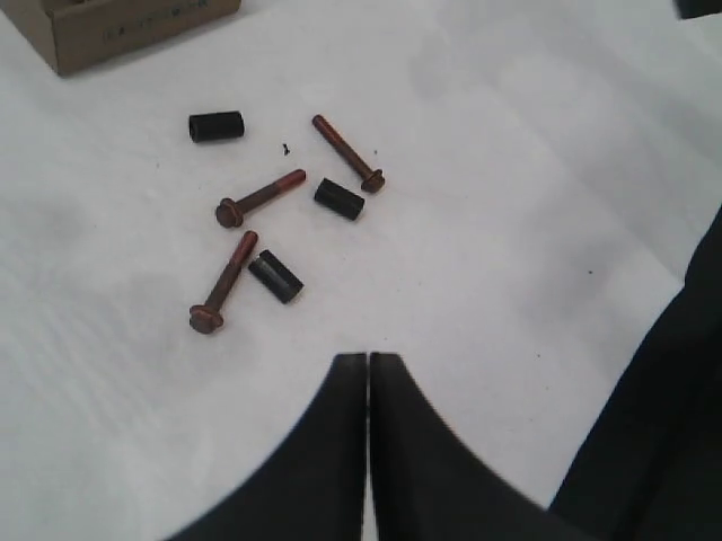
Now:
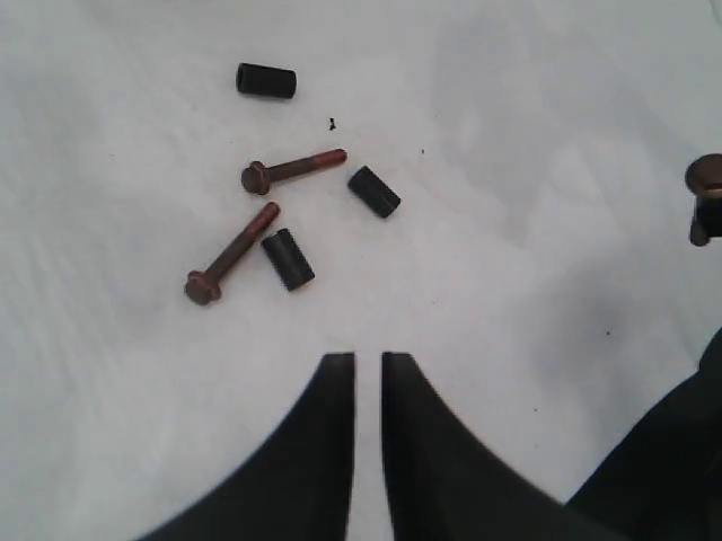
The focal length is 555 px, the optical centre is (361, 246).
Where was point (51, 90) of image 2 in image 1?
[30, 182]
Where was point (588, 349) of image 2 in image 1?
[573, 291]
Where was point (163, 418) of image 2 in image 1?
[198, 441]
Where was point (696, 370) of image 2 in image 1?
[683, 285]
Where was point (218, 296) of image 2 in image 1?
[221, 323]
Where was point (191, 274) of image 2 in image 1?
[192, 309]
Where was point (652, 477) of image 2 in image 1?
[665, 392]
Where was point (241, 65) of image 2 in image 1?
[191, 118]
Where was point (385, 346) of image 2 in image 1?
[383, 332]
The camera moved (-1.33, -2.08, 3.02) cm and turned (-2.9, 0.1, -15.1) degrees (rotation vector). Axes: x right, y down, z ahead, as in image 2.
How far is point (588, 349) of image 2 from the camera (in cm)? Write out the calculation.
In image 1: (573, 291)
Lens distortion: small
Without the rotation = (573, 291) rotated by (2.9, -0.1, 15.1) degrees = (556, 316)
Disparity in y = 316 - 349 = -33 px
Pixels from centre = 316 - 246 = 70 px
Depth = (focal length * move down - pixels from centre * move ahead) / disparity = (555 * (-2.08) - 70 * 3.02) / (-33) = (-1154.4 - 211.4) / (-33) = -1365.8 / (-33) = 41.4 cm
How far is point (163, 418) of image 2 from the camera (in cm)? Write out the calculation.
In image 1: (198, 441)
Lens distortion: small
Without the rotation = (198, 441) rotated by (2.9, -0.1, 15.1) degrees = (158, 362)
Disparity in y = 362 - 418 = -56 px
Pixels from centre = 362 - 246 = 116 px
Depth = (focal length * move down - pixels from centre * move ahead) / disparity = (555 * (-2.08) - 116 * 3.02) / (-56) = (-1154.4 - 350.32) / (-56) = -1504.72 / (-56) = 26.9 cm
